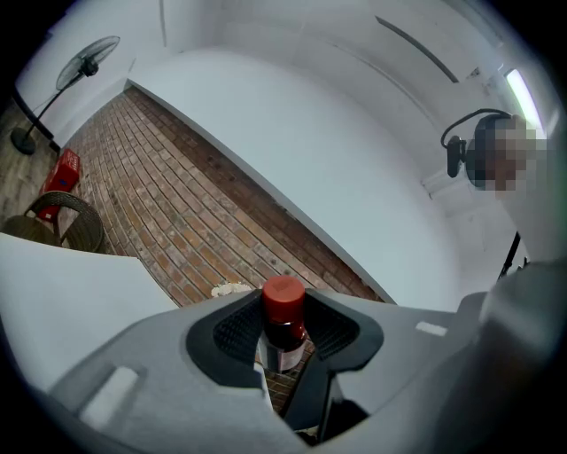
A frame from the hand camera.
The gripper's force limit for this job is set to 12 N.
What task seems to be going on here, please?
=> The gripper seems to be grasping or handling a small red-capped container.
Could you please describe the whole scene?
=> A gripper with dark, ridged fingers is around a small container with a red cap, above pale surfaces. Behind it is a wall that is part brick and part white, with a standing fan, a wicker-like chair and a red object off to the left. A person wearing a headset is at the right, with their face pixelated.
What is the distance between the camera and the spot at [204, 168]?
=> I'd estimate 66.0 centimeters.
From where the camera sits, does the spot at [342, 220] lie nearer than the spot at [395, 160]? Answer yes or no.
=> Yes
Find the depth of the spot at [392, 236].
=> The camera is 69.3 centimeters from the spot at [392, 236].
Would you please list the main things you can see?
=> Gripper, red-capped container, fan, chair, red object, brick wall, person with headset
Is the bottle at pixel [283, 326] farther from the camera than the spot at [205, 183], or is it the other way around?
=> Looks like the spot at [205, 183].
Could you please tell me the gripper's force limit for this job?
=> 12 N
